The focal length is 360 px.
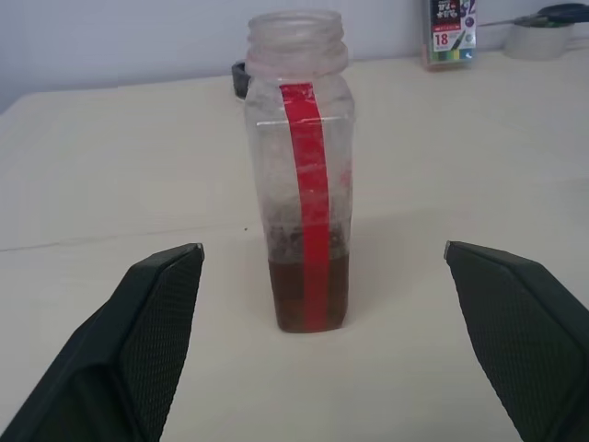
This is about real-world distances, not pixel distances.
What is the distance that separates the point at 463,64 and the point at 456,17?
7.2cm

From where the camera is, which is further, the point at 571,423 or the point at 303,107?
the point at 303,107

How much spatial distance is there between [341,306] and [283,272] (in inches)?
1.62

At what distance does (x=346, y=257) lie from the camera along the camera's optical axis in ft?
0.564

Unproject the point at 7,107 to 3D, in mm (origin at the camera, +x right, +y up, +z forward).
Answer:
(-424, 170, 522)

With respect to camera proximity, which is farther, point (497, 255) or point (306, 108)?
point (306, 108)

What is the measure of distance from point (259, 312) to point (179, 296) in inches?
5.39

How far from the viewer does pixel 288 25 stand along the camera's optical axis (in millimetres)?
125

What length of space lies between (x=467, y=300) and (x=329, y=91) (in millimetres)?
85

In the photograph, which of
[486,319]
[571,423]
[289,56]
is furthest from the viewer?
[289,56]

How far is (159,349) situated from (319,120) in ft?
0.301

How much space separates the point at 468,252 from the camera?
91 mm

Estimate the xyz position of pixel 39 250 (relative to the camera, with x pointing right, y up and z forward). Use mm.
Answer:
(-197, -22, 273)

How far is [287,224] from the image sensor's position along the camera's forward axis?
15.4cm

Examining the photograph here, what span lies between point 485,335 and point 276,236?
0.309ft

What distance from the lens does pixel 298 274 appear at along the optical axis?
17.0 centimetres

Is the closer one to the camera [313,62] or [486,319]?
[486,319]

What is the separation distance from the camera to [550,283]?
70 millimetres

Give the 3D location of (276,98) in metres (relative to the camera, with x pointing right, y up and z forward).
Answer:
(-0.007, 0.045, 0.131)

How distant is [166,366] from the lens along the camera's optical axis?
2.86 inches

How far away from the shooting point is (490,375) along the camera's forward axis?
8.0cm

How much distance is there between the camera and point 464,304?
0.093 m

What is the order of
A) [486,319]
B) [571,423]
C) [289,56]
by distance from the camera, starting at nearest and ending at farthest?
1. [571,423]
2. [486,319]
3. [289,56]
